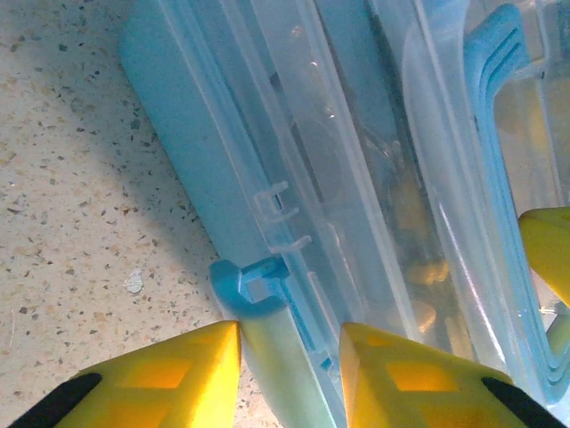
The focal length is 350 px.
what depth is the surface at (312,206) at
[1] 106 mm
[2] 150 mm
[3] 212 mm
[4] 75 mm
[1] 106 mm
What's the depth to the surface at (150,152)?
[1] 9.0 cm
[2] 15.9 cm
[2] 15.9 cm
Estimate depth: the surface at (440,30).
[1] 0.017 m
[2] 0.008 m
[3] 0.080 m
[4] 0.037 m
[3] 0.080 m
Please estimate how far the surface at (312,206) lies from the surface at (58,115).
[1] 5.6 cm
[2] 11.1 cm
[2] 11.1 cm
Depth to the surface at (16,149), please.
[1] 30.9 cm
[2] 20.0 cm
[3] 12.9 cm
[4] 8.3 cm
[3] 12.9 cm
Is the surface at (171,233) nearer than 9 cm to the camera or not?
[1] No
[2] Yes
[1] No
